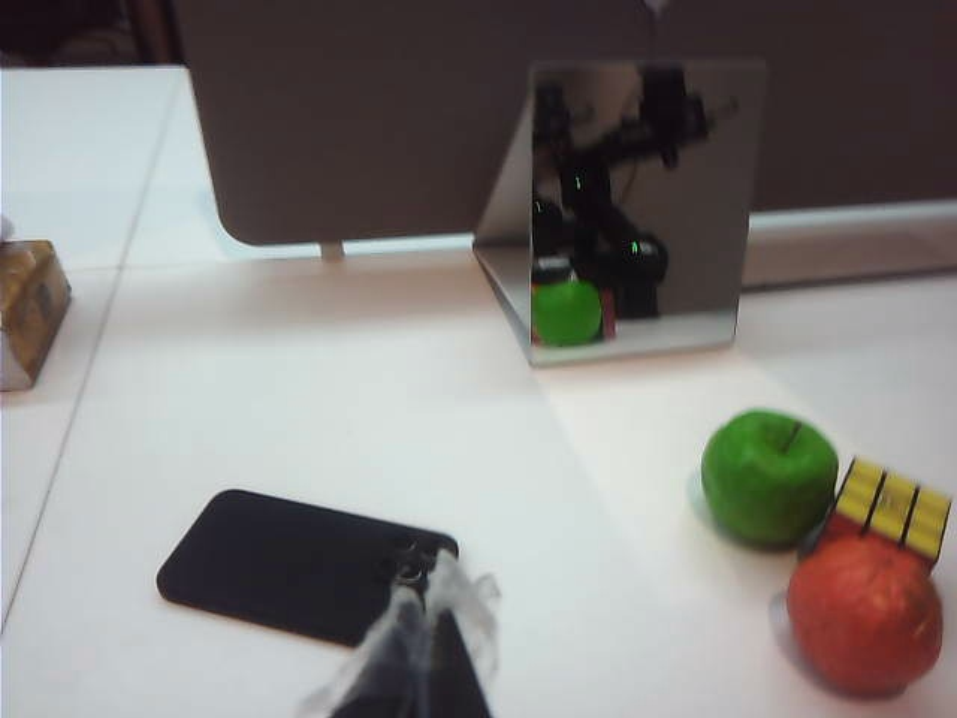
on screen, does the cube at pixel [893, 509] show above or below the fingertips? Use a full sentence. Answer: In the shot, the cube at pixel [893, 509] is above the fingertips.
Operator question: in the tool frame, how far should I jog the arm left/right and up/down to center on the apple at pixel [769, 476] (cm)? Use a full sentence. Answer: The sideways and vertical offset from the gripper's axis to the apple at pixel [769, 476] is 17.2 cm right and 17.7 cm down.
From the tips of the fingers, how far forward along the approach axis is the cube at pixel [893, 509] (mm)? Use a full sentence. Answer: The axial distance from the jaws to the cube at pixel [893, 509] is 244 mm.
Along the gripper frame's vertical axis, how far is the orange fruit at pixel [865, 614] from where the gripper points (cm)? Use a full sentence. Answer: In the tool frame, the vertical correction needed to align with the orange fruit at pixel [865, 614] is 19.2 cm down.
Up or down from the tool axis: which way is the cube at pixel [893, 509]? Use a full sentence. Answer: For pointing at the cube at pixel [893, 509], the required vertical shift in the gripper's own frame is down.
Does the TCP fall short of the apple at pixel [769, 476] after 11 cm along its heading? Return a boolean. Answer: true
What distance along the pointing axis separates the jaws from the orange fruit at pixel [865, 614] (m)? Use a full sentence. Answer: The remaining forward travel before the fingers are even with the orange fruit at pixel [865, 614] is 0.171 m.
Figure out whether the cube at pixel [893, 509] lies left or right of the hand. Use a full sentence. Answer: To line up with the cube at pixel [893, 509], the gripper must shift right.
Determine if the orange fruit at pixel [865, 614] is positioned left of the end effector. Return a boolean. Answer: false
